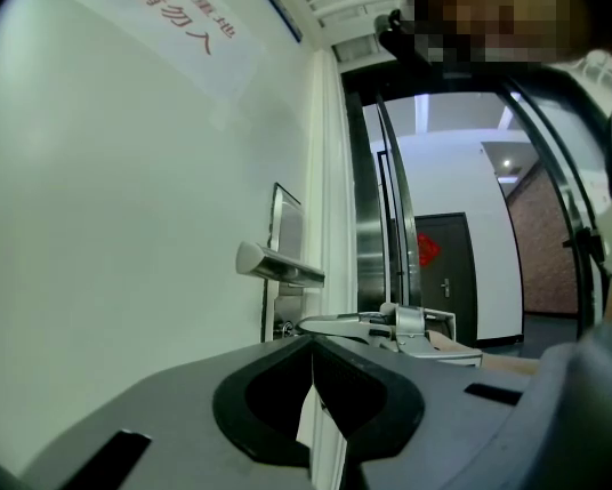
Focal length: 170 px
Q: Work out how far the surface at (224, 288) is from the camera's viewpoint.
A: About 153 mm from the camera.
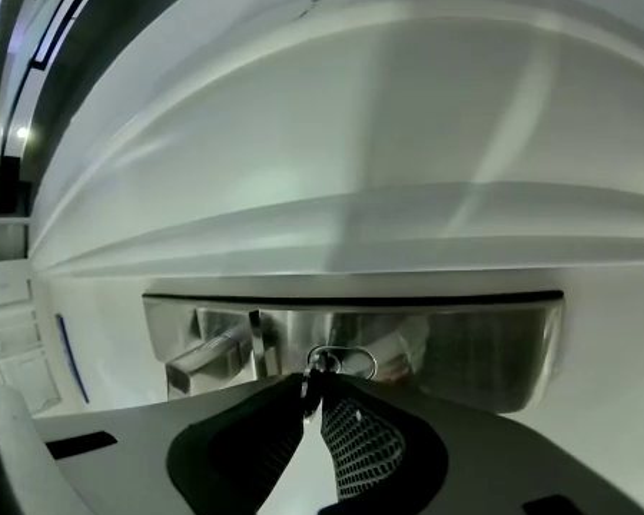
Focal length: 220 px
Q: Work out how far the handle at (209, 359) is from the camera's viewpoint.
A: About 118 mm from the camera.
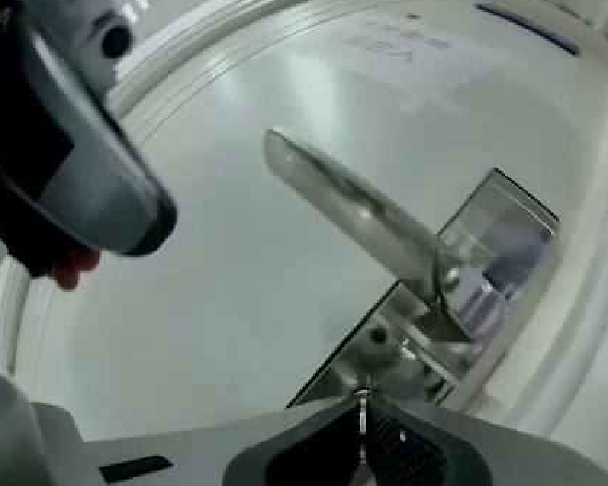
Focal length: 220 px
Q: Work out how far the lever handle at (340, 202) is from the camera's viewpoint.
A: About 88 mm from the camera.
